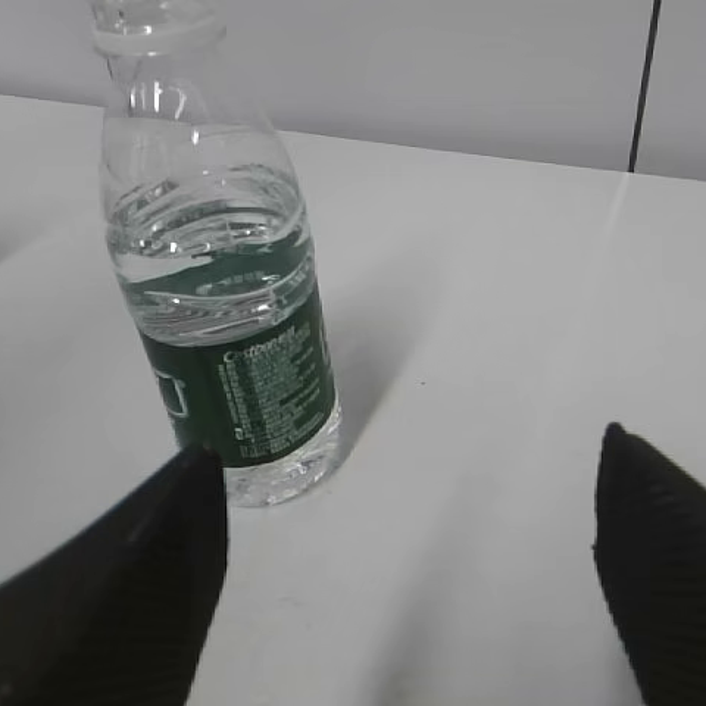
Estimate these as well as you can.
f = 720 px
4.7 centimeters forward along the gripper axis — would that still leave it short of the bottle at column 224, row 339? yep
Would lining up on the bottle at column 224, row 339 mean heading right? nope
